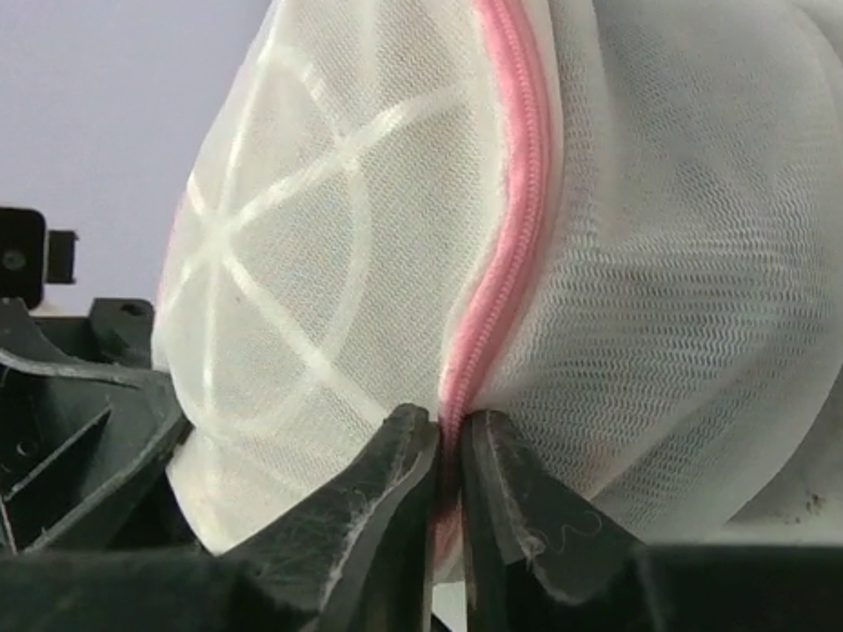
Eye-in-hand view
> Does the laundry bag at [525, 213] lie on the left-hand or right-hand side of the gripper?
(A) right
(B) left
(A)
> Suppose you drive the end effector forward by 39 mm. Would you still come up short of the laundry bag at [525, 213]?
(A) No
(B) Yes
(A)
